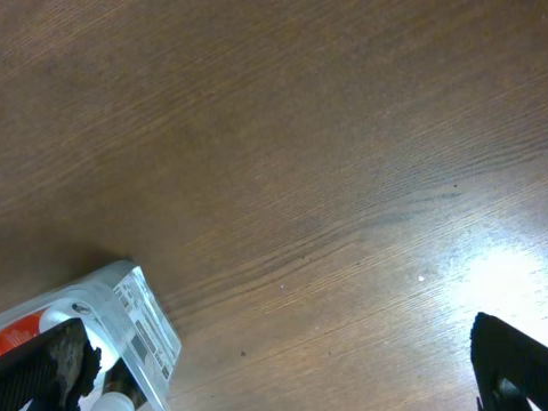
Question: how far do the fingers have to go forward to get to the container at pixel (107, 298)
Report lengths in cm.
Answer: 14.9 cm

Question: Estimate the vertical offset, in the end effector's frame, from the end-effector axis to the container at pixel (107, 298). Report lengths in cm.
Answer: Down 10.7 cm

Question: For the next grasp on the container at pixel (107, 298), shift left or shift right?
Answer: Left

